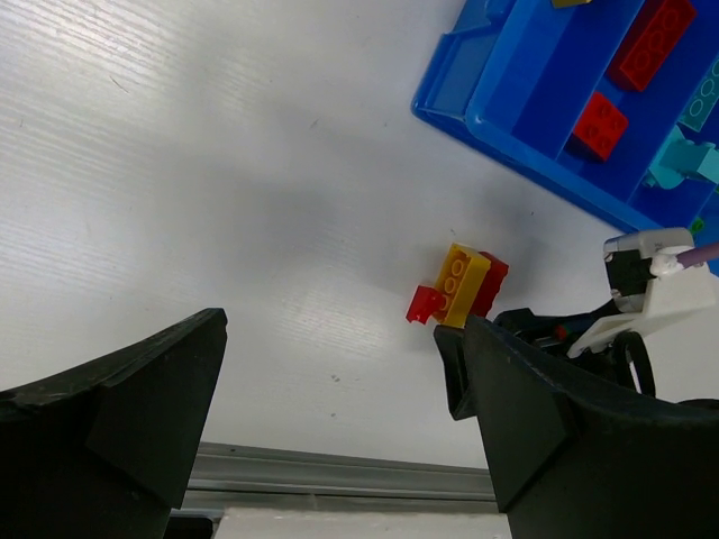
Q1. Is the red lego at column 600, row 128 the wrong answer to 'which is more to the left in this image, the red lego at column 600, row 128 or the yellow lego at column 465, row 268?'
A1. yes

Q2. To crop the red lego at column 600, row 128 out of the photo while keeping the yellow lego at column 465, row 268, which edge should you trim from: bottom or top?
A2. top

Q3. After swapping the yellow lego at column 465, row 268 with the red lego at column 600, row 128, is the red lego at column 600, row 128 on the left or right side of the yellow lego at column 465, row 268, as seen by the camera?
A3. left

